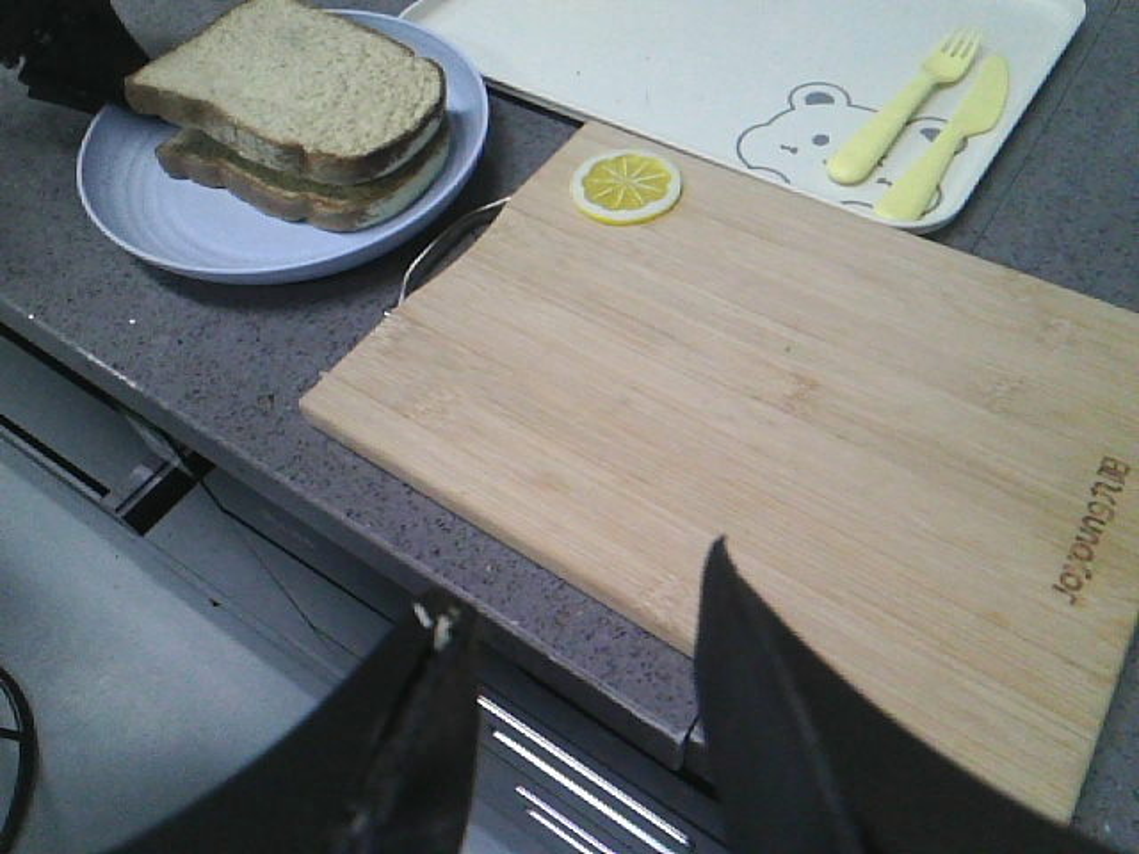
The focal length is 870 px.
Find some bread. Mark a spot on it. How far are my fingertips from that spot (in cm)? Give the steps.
Where the fingertips would meet: at (586, 646), depth ≈ 11.7 cm
Bread: at (306, 89), depth ≈ 46.5 cm
Forward = object depth − fingertip depth = 46.5 − 11.7 = 34.8 cm
Right of the fingertips ≈ -13.8 cm
Down from the fingertips ≈ -19.9 cm
Total distance = √(forward² + right² + down²) = √(34.8² + (-13.8)² + (-19.9)²) = 42.4 cm
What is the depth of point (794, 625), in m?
0.317
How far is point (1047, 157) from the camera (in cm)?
48.1
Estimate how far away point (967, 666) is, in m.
0.304
